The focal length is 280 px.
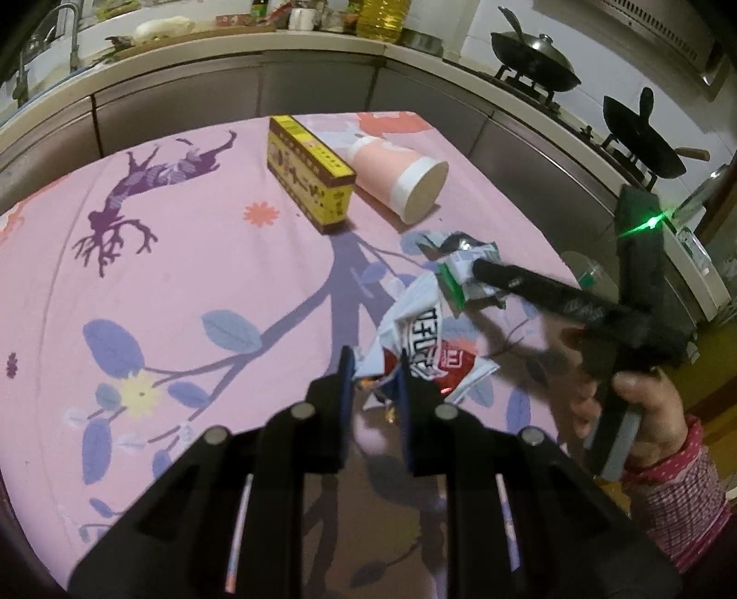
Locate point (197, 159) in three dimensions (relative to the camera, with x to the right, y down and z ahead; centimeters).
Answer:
(-20.0, -14.9, 25.1)

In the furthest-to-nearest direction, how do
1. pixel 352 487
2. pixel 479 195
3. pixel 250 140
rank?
1. pixel 479 195
2. pixel 250 140
3. pixel 352 487

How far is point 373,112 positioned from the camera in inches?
16.37

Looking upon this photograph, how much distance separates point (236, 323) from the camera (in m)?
0.167

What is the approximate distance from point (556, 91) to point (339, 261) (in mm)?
860

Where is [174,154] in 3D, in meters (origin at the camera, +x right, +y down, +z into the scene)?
(-0.242, -0.166, 0.251)

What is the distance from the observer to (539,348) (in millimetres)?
224

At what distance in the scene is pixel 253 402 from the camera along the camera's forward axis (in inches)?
5.65

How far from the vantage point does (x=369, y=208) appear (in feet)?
0.858

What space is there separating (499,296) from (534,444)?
0.184 metres

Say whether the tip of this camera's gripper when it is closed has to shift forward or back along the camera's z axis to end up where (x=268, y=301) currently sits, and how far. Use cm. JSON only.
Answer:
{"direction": "forward", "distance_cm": 5.2}

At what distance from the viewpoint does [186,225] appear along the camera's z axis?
198mm

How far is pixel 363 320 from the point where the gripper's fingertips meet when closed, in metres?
0.065

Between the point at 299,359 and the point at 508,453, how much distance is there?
0.434 ft

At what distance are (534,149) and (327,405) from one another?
661mm

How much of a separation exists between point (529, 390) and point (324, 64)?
77.3 cm

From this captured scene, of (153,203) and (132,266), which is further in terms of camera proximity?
(153,203)

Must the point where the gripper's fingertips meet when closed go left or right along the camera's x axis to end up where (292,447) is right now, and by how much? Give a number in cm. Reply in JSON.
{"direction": "left", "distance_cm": 2.0}

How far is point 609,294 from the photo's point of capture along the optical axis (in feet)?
1.296

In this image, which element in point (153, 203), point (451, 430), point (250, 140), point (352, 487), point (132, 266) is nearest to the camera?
point (451, 430)

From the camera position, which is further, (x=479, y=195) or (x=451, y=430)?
(x=479, y=195)

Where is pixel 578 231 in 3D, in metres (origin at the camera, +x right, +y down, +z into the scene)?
(0.459, -0.134, 0.508)

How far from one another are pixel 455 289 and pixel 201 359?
18.3 cm

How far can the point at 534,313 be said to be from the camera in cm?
24.4

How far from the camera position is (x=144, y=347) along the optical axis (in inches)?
5.37

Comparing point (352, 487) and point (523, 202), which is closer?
point (352, 487)

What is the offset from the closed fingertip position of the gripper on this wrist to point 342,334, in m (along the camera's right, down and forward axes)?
(-0.020, -0.007, 0.053)
